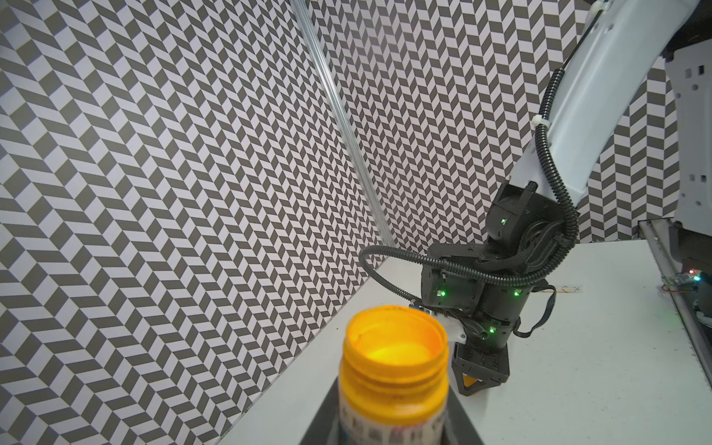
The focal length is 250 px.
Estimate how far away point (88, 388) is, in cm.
39.0
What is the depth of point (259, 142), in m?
0.611
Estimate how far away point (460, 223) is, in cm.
78.0
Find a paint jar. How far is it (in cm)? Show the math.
Position in the image: (394, 383)
Edges: (339, 375), (447, 375)
Span in the image = 447 - 339 = 108 px
True span ≈ 3.0 cm
Depth = focal length × true span / span in the image = 250 × 3.0 / 108 = 6.9 cm
